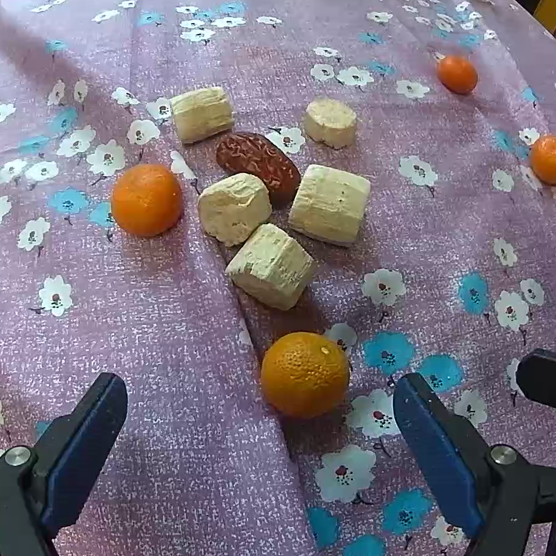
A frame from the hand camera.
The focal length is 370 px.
Measure the width of the orange seen at (304,369) from the image. Roughly is fine. Answer in a sentence.
Answer:
The span of the orange seen at (304,369) from edge to edge is 0.03 metres.
Need depth of the purple floral cloth from the camera. Roughly is fine. Answer in a sentence.
Answer:
The distance from the camera to the purple floral cloth is 0.11 metres.
Guess how far the orange seen at (304,369) is from the lens. Roughly is fine. Answer in a sentence.
Answer:
Measured from the camera, the orange seen at (304,369) is 0.12 metres away.
